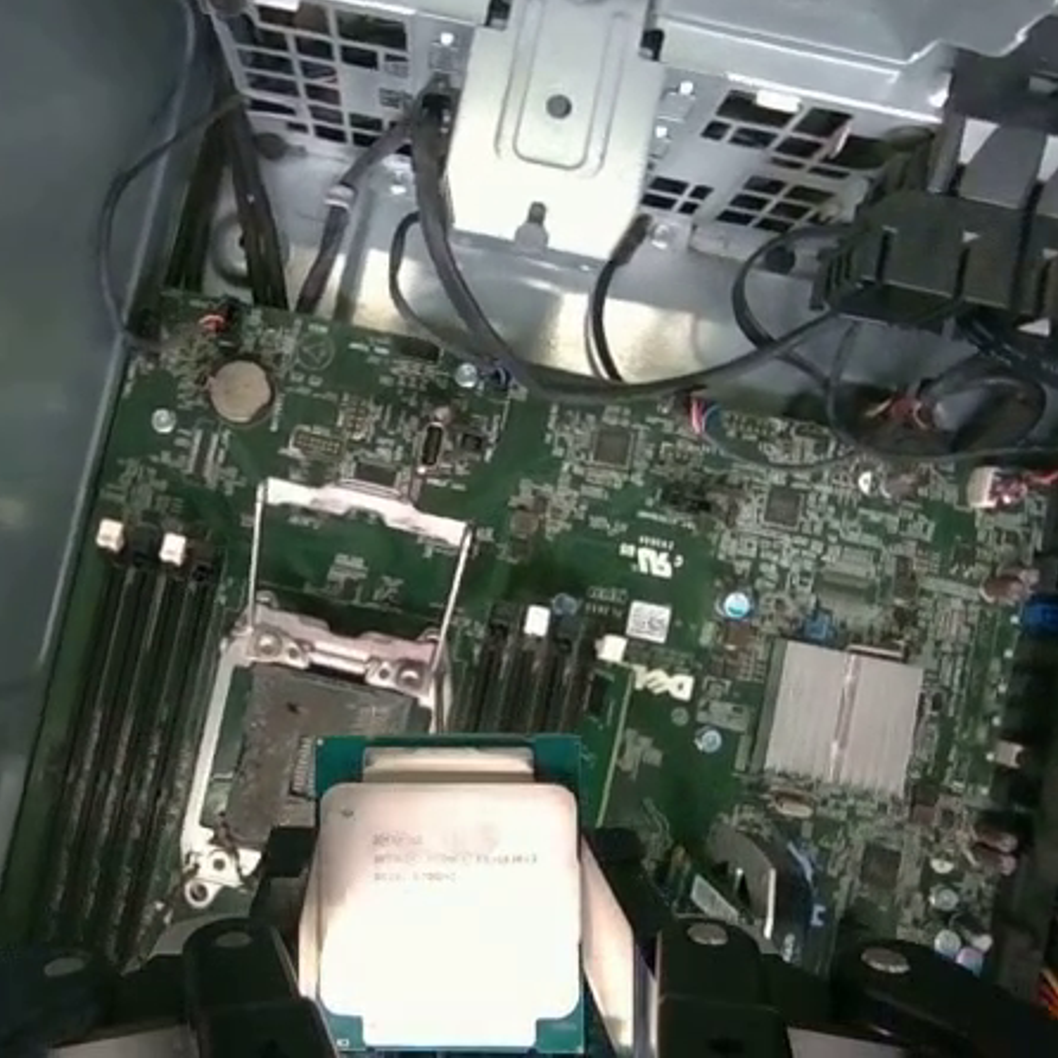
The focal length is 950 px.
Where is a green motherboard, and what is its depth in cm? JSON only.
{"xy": [774, 648], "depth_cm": 29.9}
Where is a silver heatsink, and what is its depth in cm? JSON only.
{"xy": [843, 708], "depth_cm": 29.1}
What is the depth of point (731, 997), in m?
0.10
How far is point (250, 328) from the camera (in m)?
0.31
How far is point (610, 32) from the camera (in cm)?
23.3
